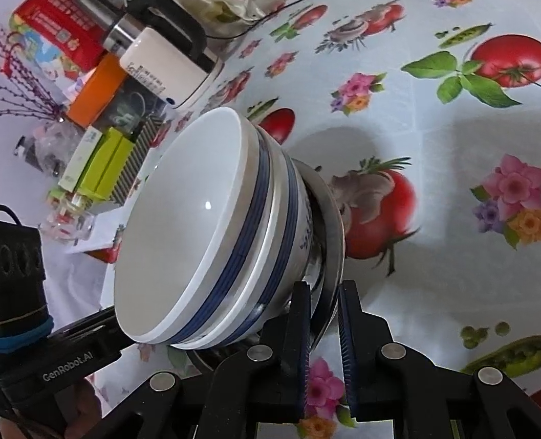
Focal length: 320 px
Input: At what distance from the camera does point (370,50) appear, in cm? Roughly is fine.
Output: approximately 28 cm
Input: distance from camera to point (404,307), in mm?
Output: approximately 158 mm
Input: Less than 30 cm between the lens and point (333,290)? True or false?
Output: true
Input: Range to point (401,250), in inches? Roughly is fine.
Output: approximately 7 in
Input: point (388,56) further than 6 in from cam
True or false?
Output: true
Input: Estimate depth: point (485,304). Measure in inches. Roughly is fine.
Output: approximately 5 in
